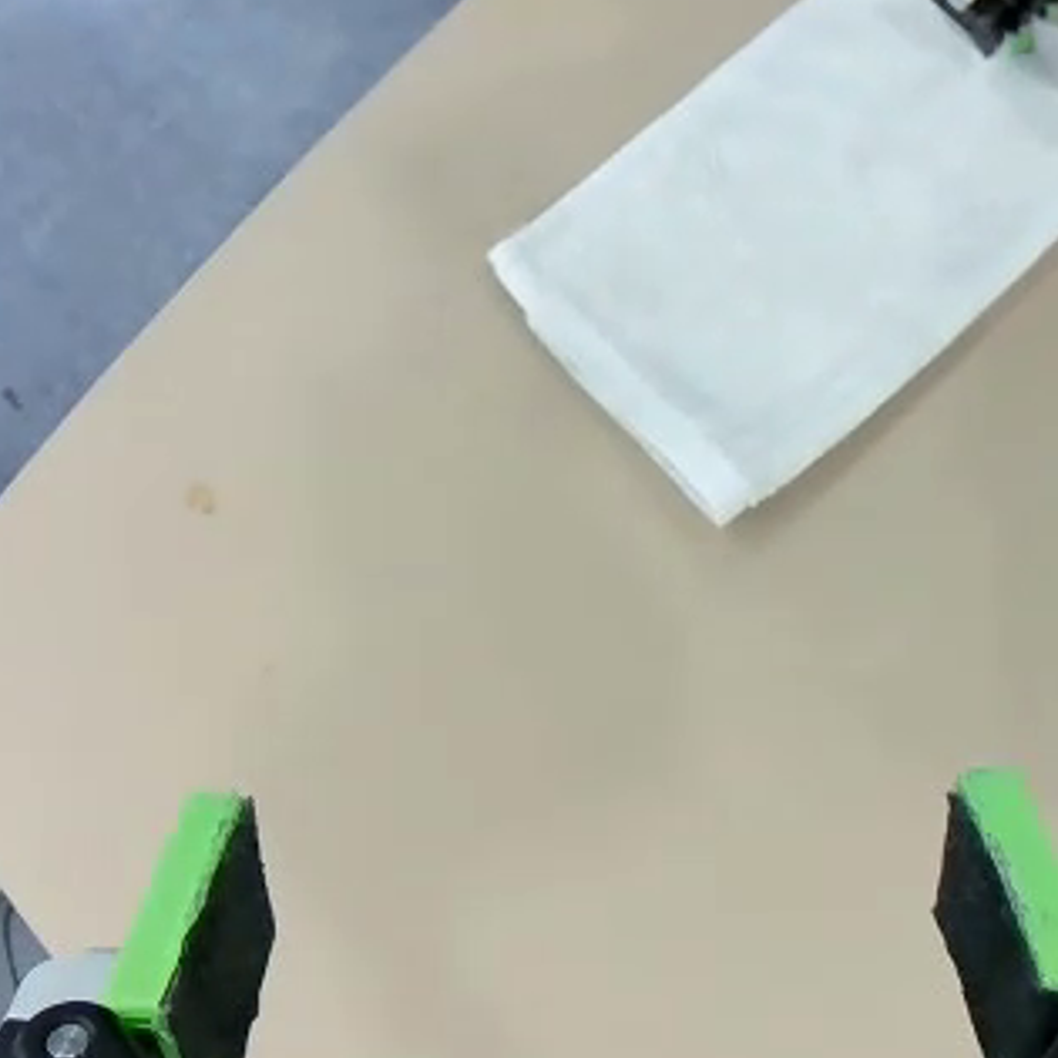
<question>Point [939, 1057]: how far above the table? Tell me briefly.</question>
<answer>It's 0.0 inches up.</answer>
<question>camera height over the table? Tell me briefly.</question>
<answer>It's 23.4 inches up.</answer>
